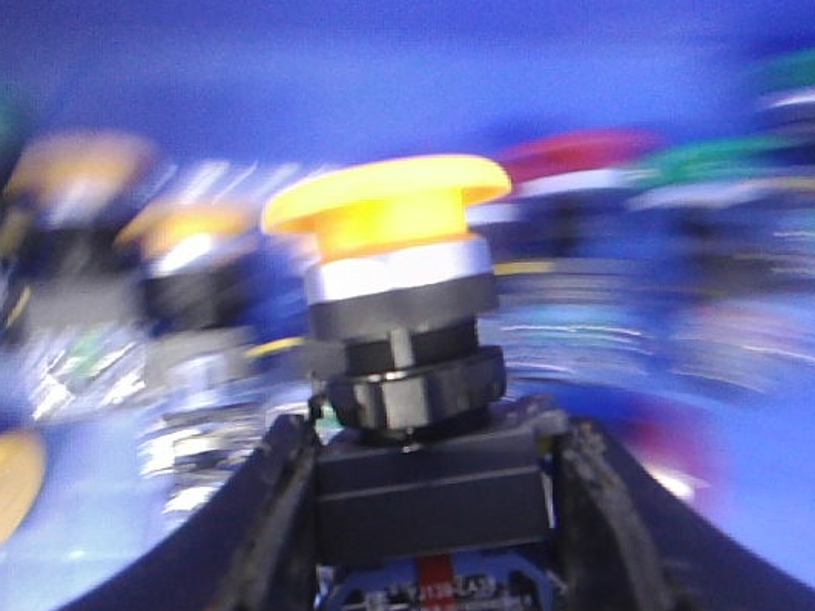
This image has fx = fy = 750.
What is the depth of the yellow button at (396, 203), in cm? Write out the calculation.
Actual size ~ 3.5 cm
Endpoints: (263, 228), (509, 183)
Size in the image = sqrt((509 - 263)**2 + (228 - 183)**2) = 250 px
Depth = focal length * actual size / size in the image = 750 * 3.5 / 250 = 10.5 cm
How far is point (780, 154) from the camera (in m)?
0.265
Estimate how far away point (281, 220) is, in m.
0.101
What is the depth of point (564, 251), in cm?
26.3
